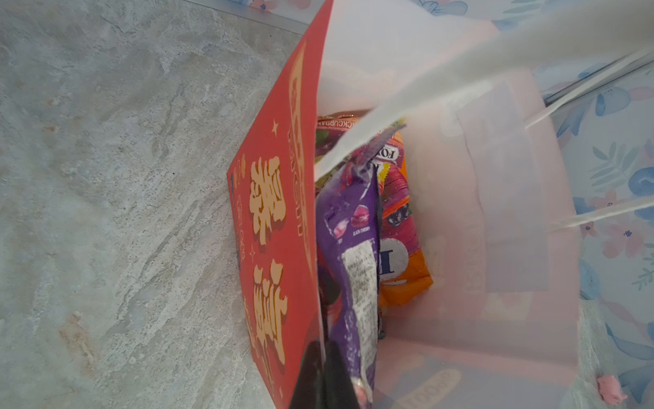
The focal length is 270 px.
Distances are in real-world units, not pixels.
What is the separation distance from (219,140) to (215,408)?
11.09 inches

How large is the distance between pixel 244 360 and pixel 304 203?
280 mm

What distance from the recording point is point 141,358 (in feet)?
0.897

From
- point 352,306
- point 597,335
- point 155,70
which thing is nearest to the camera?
point 352,306

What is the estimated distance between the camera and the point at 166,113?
1.080 ft

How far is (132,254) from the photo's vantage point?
11.31 inches

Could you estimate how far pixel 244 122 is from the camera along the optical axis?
0.365 m

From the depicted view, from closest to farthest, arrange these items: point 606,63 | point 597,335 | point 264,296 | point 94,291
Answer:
1. point 264,296
2. point 94,291
3. point 597,335
4. point 606,63

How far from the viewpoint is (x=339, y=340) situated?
111 mm

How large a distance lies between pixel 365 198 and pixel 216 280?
0.808 ft

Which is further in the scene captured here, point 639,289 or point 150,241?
point 639,289

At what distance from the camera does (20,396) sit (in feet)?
0.775

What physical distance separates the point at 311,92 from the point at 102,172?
0.310 m

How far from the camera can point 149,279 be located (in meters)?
0.289

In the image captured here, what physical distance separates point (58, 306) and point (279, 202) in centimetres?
27.7

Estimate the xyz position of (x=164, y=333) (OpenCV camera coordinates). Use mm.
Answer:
(-168, 124, 284)

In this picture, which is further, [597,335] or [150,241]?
[597,335]

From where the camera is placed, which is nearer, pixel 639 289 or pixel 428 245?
pixel 428 245

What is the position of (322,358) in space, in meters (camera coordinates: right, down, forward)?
(-0.001, 0.044, 0.084)

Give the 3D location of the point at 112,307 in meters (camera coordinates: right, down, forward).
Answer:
(-0.212, 0.095, 0.272)

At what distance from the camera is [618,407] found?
21.62 inches

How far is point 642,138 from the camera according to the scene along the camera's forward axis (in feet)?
1.930

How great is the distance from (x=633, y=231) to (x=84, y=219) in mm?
976
